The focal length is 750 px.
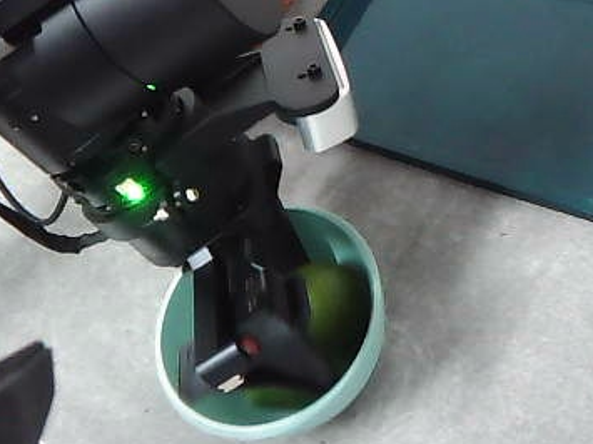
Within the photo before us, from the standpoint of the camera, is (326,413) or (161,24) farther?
(326,413)

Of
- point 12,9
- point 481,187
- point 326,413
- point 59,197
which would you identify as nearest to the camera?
point 12,9

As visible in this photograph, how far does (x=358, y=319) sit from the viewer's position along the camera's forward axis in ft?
1.214

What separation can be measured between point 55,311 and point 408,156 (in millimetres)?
254

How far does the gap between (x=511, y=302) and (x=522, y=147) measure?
92 mm

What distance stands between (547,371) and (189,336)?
17.9 centimetres

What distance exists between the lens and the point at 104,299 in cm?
49.7

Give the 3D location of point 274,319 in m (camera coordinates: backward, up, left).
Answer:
(-0.320, -0.041, 0.009)

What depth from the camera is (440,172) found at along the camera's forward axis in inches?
16.97

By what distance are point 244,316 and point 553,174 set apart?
18.8cm

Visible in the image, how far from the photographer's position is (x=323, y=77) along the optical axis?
268mm

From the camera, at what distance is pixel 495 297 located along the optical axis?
15.10 inches

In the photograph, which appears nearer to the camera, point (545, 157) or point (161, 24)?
point (161, 24)

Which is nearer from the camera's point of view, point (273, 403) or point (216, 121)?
point (216, 121)

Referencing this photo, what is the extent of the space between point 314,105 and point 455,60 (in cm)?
23.1

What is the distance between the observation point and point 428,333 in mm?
390

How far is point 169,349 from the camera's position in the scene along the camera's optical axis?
38.7 cm

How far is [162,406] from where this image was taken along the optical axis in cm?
43.8

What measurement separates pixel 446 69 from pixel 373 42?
0.063m

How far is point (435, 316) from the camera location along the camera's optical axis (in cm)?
39.3

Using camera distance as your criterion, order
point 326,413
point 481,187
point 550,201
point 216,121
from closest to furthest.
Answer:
point 216,121 → point 326,413 → point 550,201 → point 481,187

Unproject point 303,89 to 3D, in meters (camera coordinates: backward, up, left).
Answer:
(-0.266, 0.047, -0.002)

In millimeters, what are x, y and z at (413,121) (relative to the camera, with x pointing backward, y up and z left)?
(-457, 62, -72)
